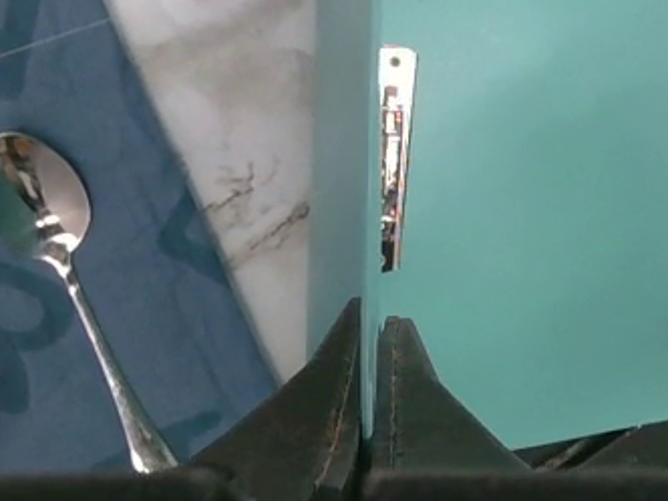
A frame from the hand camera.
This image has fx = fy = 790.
[request] Tell me the distance from the camera to the surface at (244, 238). (in centimeters) Answer in JSON.
[reply] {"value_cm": 34.9}
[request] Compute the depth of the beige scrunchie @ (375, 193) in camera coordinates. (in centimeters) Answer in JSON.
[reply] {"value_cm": null}
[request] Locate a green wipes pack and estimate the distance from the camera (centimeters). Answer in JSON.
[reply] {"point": null, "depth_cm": null}
